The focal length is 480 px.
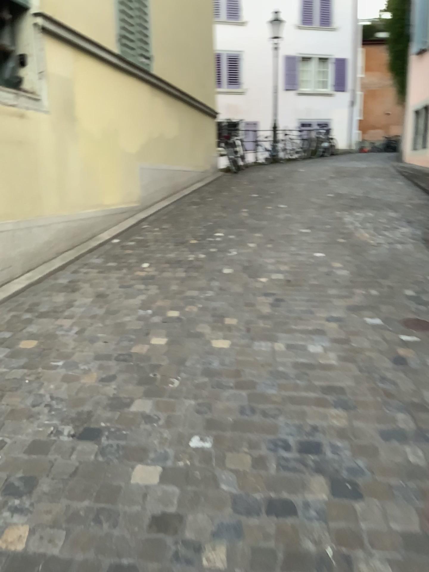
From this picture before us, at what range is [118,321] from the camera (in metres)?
3.00

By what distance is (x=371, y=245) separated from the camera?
4555 mm

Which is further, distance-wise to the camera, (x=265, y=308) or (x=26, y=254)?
(x=26, y=254)

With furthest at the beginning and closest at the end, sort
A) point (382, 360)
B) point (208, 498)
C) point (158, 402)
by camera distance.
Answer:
point (382, 360) > point (158, 402) > point (208, 498)

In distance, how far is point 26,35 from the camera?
12.9 ft

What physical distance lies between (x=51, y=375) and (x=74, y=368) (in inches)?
4.5

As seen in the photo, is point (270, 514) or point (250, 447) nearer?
point (270, 514)

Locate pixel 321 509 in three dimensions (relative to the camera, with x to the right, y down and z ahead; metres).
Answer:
(0.36, 0.76, 1.58)

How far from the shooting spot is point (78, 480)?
1703 mm

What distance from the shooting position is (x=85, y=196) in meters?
4.84

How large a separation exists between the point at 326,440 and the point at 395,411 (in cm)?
39

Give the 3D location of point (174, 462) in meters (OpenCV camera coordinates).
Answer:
(-0.15, 0.68, 1.79)

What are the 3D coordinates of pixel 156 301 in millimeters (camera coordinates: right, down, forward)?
(-398, 153, 3328)

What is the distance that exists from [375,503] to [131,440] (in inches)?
36.5

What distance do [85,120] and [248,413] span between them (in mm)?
3810

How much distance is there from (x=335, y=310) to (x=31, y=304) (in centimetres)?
207

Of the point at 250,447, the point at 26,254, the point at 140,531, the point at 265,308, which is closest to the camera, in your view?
the point at 140,531

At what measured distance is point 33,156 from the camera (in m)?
3.93

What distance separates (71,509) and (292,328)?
5.52 feet

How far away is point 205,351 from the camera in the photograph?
2637 millimetres

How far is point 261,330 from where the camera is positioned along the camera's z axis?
2869mm

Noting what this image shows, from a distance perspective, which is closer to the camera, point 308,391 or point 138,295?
point 308,391

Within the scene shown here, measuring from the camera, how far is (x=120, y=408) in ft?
6.92
